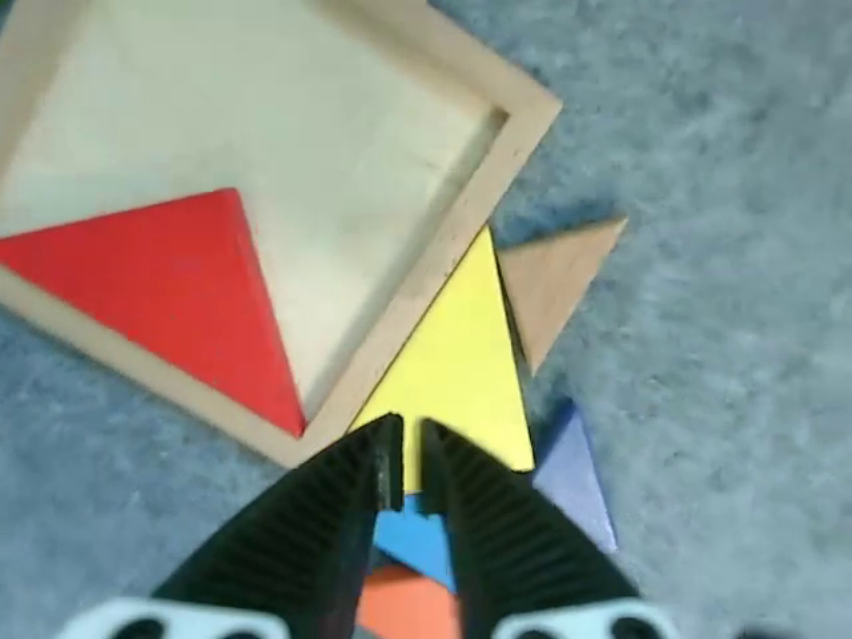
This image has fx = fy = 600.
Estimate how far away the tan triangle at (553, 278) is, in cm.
16.0
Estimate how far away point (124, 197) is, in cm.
15.6
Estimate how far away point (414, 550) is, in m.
0.17
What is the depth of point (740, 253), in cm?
16.2
